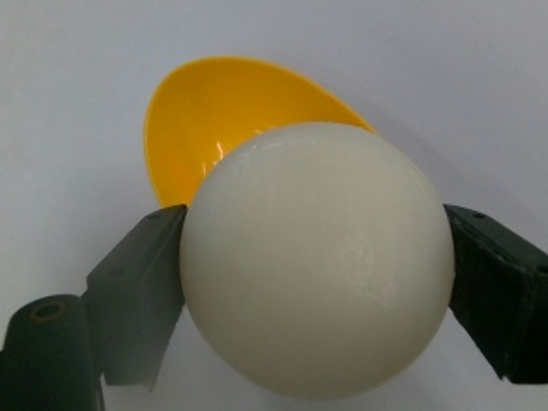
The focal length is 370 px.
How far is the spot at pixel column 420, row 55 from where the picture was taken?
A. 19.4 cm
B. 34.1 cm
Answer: A
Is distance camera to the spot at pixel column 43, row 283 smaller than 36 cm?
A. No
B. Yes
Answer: B
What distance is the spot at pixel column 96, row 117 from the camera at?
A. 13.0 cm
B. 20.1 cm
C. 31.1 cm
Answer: B
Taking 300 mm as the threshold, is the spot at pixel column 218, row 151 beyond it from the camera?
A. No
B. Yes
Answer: A
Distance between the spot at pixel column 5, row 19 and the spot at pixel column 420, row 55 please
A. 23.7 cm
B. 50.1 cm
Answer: A
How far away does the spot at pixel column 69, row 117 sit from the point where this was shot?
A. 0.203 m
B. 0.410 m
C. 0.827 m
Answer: A
